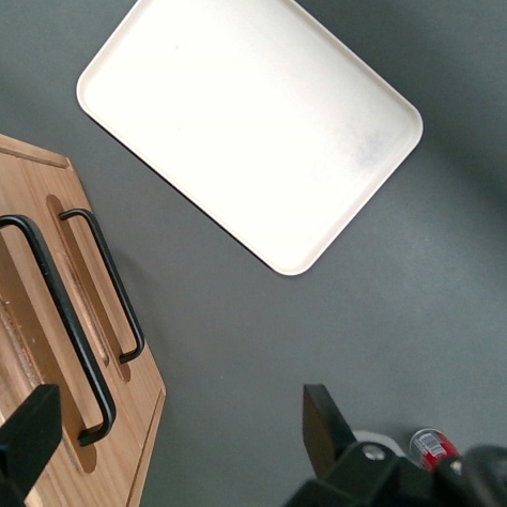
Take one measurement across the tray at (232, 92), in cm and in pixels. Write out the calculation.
Real size ≈ 27.0 cm
Edge pixels: (178, 190), (318, 23)
Size in the image = √((318 − 178)² + (190 − 23)²) = 218 px
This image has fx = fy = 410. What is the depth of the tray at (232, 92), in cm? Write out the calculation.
Distance from the camera = focal length × real size ÷ size in the image = 410 × 27.0 ÷ 218 = 50.8 cm
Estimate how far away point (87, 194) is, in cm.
54.0
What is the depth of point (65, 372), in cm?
31.1
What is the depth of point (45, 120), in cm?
52.9
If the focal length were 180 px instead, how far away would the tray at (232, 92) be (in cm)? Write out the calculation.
Distance from the camera = focal length × real size ÷ size in the image = 180 × 27.0 ÷ 218 = 22.3 cm
